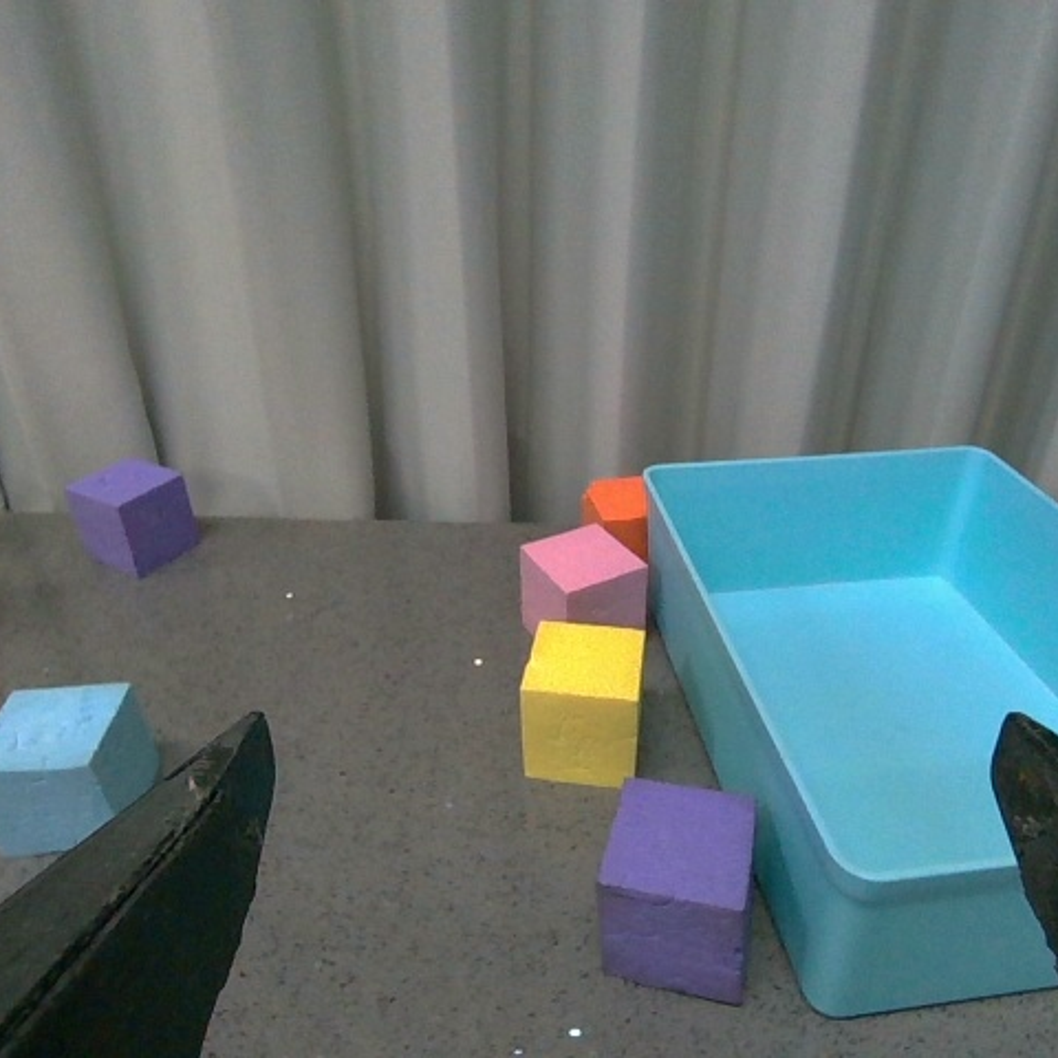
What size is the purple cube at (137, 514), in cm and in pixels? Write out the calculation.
Actual span ≈ 8.3 cm
Endpoints: (84, 540), (186, 492)
Apparent span = sqrt((186 - 84)^2 + (540 - 492)^2) = 113 px
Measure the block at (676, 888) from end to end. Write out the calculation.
Actual span ≈ 8.1 cm
Endpoints: (663, 987), (691, 788)
Apparent span = sqrt((691 - 663)^2 + (987 - 788)^2) = 201 px
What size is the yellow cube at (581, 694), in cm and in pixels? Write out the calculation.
Actual span ≈ 8.2 cm
Endpoints: (573, 781), (588, 625)
Apparent span = sqrt((588 - 573)^2 + (781 - 625)^2) = 157 px
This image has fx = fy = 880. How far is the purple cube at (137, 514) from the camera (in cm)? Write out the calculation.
Depth = focal length * actual span / apparent span = 880 * 8.3 / 113 = 64.6 cm
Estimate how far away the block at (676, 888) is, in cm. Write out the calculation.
Depth = focal length * actual span / apparent span = 880 * 8.1 / 201 = 35.5 cm
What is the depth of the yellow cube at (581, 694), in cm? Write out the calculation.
Depth = focal length * actual span / apparent span = 880 * 8.2 / 157 = 46.0 cm
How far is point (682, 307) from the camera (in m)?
0.696
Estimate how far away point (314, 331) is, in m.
0.645
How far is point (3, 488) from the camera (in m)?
0.739
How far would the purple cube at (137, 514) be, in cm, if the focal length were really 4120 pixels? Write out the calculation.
Depth = focal length * actual span / apparent span = 4120 * 8.3 / 113 = 302.6 cm
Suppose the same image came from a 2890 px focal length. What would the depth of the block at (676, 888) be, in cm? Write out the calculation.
Depth = focal length * actual span / apparent span = 2890 * 8.1 / 201 = 116.5 cm
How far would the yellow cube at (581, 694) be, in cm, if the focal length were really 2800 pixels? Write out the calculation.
Depth = focal length * actual span / apparent span = 2800 * 8.2 / 157 = 146.2 cm
